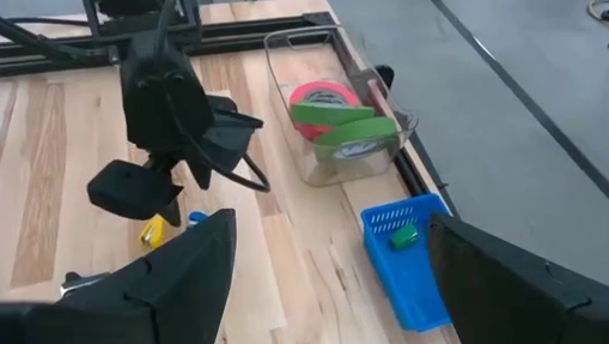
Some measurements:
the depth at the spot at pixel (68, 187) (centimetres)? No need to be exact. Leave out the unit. 54
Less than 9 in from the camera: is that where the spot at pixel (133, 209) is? No
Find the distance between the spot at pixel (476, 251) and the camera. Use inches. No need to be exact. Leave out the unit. 3
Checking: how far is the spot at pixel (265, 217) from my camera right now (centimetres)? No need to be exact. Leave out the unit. 54
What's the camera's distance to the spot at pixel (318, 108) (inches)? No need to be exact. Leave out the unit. 21
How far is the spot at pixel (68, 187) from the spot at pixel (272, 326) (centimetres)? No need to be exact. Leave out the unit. 35
